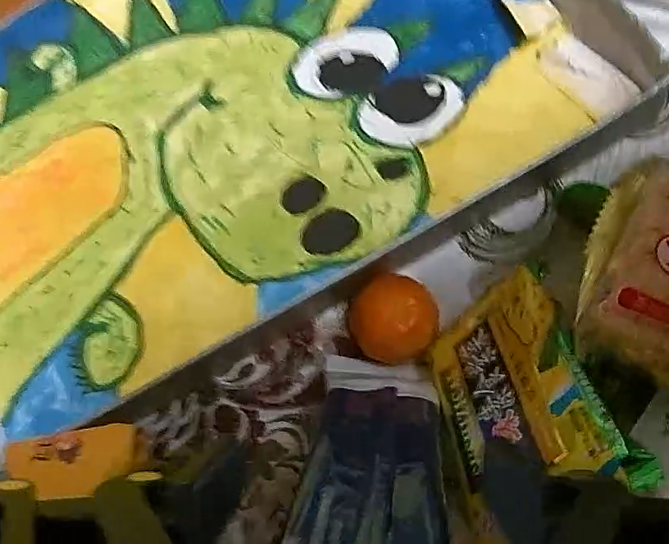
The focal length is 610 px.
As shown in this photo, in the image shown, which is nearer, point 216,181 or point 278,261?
point 278,261

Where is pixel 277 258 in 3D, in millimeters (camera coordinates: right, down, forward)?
(-24, -6, 259)

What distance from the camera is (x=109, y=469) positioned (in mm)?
184

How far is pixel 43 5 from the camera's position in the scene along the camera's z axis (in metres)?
0.316

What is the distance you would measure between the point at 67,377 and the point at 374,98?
19.3 cm

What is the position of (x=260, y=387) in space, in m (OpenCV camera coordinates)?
(-0.029, 0.045, 0.237)

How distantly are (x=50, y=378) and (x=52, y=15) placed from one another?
0.718ft

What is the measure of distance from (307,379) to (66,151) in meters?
0.185

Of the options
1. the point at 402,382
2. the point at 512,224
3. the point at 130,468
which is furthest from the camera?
the point at 512,224

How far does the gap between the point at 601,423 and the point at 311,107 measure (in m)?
0.203

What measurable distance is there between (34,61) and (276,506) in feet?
0.954

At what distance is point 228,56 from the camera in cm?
31.0

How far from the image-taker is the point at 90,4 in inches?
12.77

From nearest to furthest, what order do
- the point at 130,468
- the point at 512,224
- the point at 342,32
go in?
the point at 130,468 < the point at 512,224 < the point at 342,32

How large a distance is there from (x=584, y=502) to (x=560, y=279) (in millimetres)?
154

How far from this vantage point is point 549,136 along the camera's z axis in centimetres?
26.0

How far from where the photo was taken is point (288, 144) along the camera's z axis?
0.282 metres

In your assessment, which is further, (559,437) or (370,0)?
(370,0)

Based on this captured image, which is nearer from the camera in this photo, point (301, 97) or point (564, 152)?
point (564, 152)

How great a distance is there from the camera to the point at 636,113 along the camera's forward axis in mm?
234

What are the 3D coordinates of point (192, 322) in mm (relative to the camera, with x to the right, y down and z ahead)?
(-61, 21, 254)

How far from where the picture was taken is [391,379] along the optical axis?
228 millimetres

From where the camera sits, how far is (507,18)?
11.45 inches
